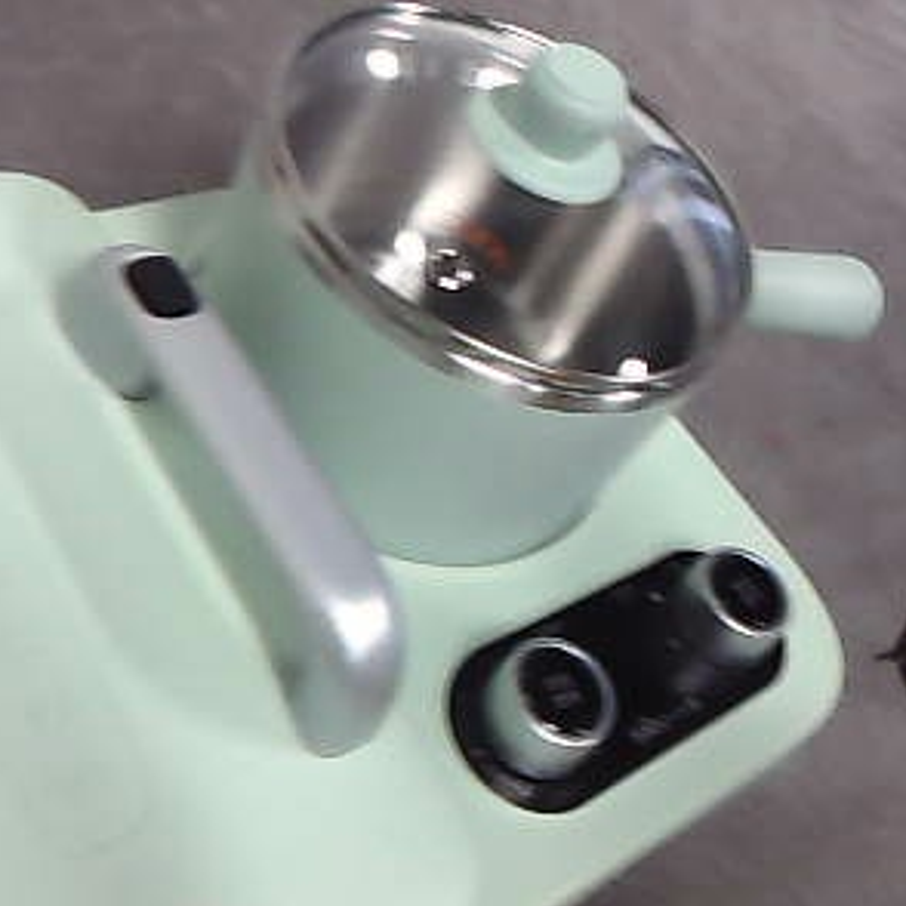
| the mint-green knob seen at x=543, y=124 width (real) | 4 cm |
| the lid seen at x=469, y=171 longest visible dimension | 15 cm |
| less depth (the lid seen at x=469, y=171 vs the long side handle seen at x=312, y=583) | the long side handle |
